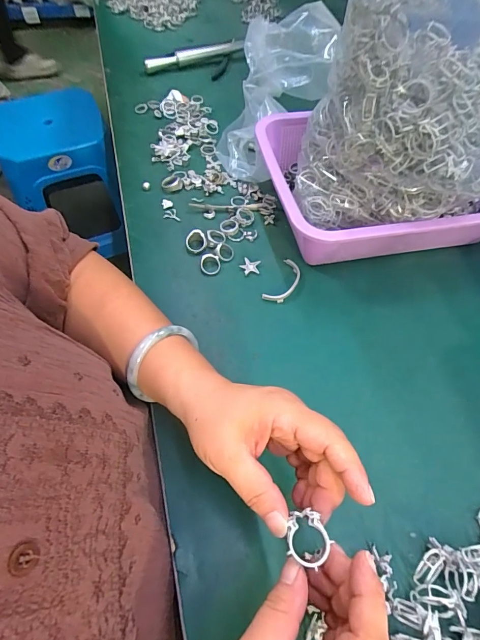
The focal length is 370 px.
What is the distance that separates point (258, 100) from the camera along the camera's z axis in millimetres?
514

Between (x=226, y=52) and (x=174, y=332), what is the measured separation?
2.014ft

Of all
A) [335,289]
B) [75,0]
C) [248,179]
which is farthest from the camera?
[75,0]

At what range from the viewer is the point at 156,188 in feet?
1.619

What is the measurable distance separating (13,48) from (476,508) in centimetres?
248.0

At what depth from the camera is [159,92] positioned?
61.3cm

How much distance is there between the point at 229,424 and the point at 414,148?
0.891 ft

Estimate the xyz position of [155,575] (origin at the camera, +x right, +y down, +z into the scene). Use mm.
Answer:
(-60, 181, 261)

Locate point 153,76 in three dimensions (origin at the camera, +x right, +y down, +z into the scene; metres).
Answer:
(-0.148, -0.416, 0.629)

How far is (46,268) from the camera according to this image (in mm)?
279

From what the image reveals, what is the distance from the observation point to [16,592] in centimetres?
16.4

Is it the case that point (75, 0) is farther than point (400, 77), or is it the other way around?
point (75, 0)

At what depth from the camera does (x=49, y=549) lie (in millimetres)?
178

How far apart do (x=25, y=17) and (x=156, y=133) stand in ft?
7.377

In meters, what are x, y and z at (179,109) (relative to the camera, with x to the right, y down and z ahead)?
(-0.096, -0.334, 0.585)

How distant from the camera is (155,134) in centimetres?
54.5

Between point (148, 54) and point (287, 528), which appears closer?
point (287, 528)

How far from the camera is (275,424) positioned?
227 millimetres

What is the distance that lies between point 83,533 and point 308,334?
0.900 ft

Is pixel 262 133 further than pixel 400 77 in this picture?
Yes

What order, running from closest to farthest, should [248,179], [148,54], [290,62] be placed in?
[248,179] < [290,62] < [148,54]

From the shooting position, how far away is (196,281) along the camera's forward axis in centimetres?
42.5

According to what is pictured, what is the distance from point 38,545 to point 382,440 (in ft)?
0.918
